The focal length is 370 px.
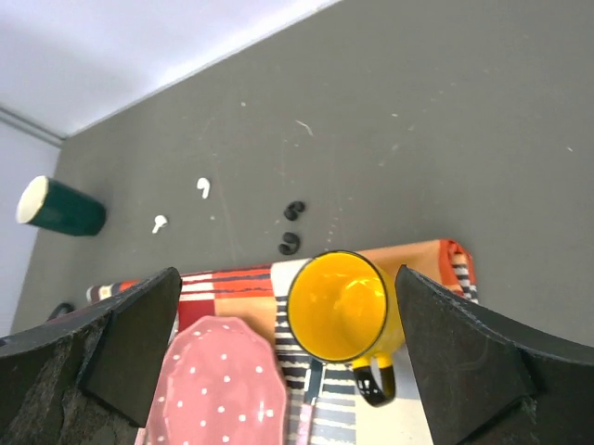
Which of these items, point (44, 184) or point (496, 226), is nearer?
point (496, 226)

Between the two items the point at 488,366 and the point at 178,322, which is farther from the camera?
the point at 178,322

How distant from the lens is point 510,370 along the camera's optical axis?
0.237 ft

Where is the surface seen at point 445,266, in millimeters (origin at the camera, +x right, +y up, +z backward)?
(130, -36, -315)

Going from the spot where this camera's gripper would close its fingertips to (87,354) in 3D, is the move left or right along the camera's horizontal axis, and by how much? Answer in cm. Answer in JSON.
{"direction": "left", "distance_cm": 4.4}

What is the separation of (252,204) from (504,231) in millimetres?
295

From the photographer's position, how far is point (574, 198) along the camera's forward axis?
30.1 centimetres

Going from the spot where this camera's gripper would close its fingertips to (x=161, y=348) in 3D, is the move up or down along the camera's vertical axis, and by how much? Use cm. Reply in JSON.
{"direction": "down", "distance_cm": 2.3}

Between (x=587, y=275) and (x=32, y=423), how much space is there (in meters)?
0.349

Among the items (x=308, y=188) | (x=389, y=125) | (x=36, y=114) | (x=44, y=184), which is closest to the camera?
(x=389, y=125)

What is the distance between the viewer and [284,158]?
0.483 meters

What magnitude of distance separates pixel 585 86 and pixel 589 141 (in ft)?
0.184

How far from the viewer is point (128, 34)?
62.7cm

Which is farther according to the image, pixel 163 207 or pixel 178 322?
pixel 163 207

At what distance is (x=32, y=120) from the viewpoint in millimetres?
845

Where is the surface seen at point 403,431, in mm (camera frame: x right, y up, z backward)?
(91, -176, -307)

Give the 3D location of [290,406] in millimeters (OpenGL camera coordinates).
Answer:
(-6, -182, -363)

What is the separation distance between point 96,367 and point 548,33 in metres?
0.461

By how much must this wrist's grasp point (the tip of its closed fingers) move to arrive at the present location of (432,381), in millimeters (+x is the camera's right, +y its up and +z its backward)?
(46, -28, 38)

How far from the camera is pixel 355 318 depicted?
351mm

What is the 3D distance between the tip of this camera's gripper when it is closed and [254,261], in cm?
30.9

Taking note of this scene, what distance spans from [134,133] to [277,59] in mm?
334

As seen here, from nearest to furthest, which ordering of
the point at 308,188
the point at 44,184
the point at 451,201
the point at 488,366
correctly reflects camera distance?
the point at 488,366
the point at 451,201
the point at 308,188
the point at 44,184

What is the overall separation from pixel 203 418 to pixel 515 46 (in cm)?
52.0

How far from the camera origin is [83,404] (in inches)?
3.17

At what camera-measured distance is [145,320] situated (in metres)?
0.113

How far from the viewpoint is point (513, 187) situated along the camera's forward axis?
32.7 cm
